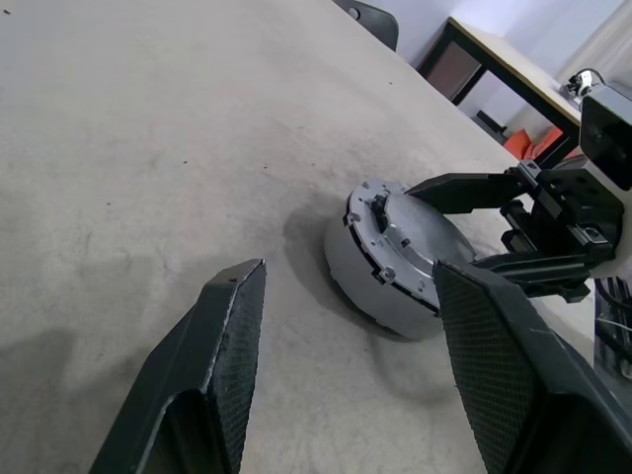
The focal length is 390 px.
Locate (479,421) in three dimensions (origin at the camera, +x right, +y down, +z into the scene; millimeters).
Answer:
(35, 38, 80)

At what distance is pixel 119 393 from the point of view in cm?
9.2

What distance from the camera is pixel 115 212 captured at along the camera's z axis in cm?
13.3

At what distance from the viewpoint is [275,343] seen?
0.12 m

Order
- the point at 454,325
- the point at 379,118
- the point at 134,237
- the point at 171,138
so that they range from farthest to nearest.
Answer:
the point at 379,118, the point at 171,138, the point at 134,237, the point at 454,325

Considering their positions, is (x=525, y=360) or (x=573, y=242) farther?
(x=573, y=242)

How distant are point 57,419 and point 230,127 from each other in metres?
0.15

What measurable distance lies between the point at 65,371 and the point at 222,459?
53 millimetres

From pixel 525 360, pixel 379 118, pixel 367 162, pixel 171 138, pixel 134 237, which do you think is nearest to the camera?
pixel 525 360

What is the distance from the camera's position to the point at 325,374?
0.13 metres

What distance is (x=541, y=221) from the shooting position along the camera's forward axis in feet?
0.66

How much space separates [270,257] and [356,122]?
0.18m

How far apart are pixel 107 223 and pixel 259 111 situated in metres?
0.13

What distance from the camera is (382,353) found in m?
0.15

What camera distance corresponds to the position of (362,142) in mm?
272

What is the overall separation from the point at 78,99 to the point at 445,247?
171 millimetres

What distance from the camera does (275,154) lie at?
0.679 feet

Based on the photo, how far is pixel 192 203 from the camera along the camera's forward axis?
154mm

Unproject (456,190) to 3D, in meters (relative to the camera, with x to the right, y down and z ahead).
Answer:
(0.079, -0.027, 0.212)

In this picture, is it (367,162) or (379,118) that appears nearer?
(367,162)

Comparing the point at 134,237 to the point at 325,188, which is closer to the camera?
the point at 134,237

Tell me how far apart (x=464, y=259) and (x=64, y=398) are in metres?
0.15

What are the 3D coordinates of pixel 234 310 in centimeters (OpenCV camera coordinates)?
(-1.7, 1.6, 8.4)
